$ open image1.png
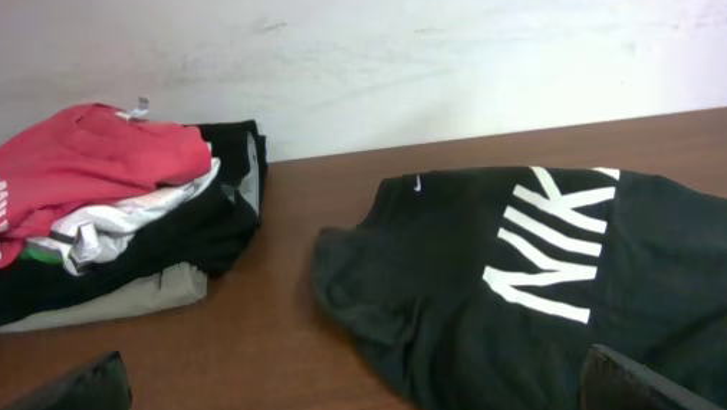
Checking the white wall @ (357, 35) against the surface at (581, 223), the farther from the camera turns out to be the white wall @ (357, 35).
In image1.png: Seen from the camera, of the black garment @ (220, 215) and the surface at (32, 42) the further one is the surface at (32, 42).
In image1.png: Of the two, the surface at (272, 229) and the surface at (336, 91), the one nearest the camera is the surface at (272, 229).
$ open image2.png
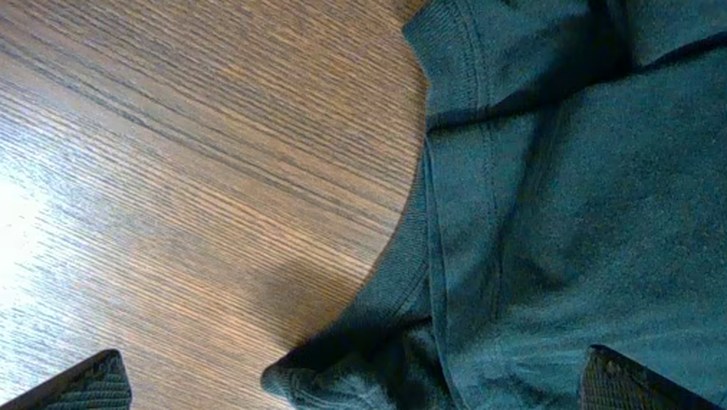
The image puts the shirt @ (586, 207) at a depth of 7.3 in.
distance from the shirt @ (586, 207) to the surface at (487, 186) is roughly 1.5 in
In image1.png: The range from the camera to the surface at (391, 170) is 22.8 in.
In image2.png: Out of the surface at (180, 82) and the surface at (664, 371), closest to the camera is the surface at (180, 82).
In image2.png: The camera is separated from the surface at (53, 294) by 8.7 in.
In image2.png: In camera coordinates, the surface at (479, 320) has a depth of 8.1 in.
